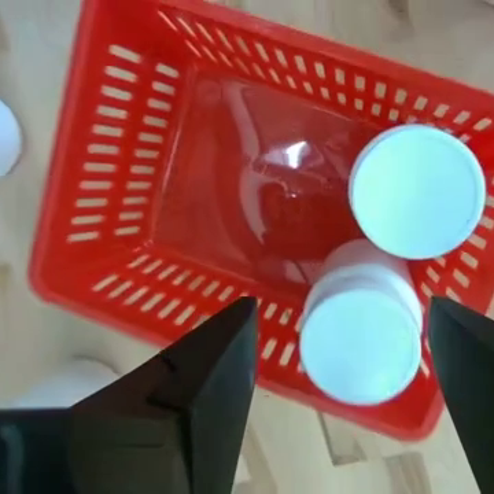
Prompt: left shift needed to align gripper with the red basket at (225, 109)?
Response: Yes.

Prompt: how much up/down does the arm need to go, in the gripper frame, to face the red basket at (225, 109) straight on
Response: 1.7 in up.

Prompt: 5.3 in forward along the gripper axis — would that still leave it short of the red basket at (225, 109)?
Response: No.

